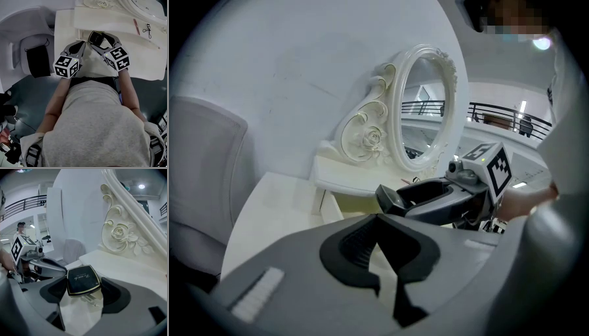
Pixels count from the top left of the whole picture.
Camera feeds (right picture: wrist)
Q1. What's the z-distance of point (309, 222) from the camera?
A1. Roughly 14.7 centimeters from the viewpoint.

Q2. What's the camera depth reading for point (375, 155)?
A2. The camera is 31.6 centimeters from point (375, 155).

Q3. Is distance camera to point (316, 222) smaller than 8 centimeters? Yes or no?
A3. No

